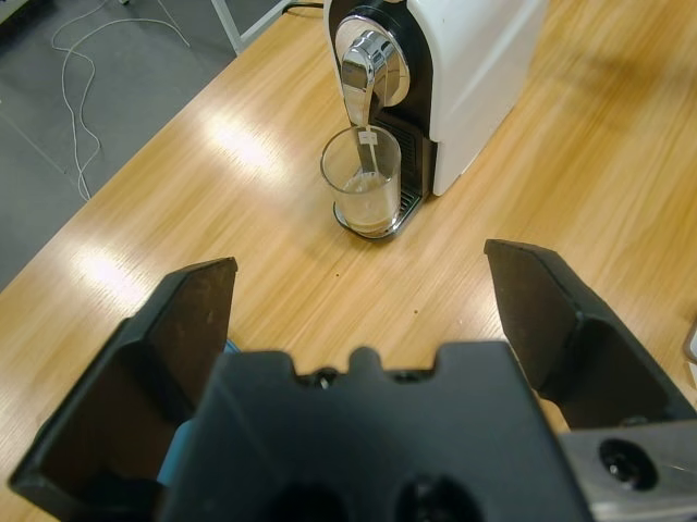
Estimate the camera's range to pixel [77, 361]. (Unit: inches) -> 14.8
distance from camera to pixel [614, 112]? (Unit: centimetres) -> 37.9
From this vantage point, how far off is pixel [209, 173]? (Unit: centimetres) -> 44.2
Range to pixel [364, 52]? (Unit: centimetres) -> 21.7
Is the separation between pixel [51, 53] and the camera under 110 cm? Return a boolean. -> false
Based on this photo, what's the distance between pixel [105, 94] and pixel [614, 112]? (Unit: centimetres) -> 227.4
